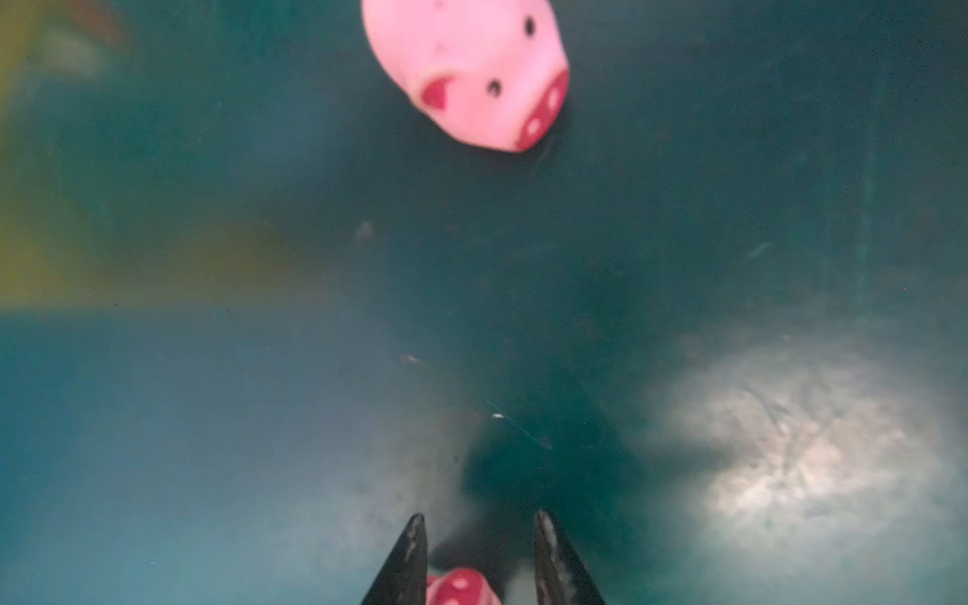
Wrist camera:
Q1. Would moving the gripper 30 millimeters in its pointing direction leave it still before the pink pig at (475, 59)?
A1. No.

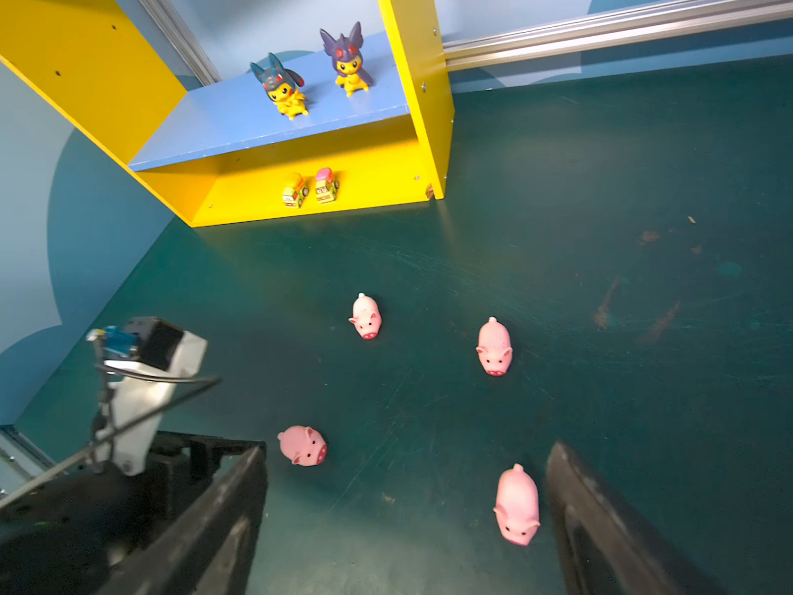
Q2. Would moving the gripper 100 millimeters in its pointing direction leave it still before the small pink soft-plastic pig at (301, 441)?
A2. Yes.

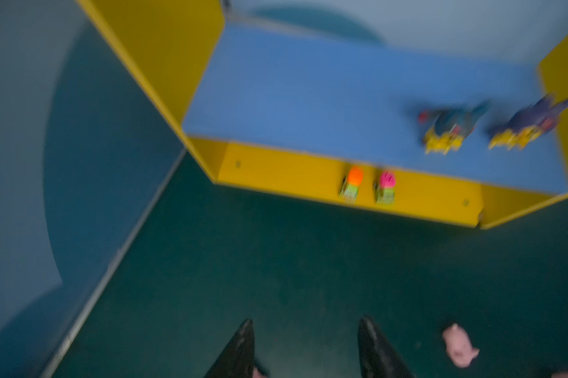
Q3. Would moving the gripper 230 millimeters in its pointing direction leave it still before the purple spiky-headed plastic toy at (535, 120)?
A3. No.

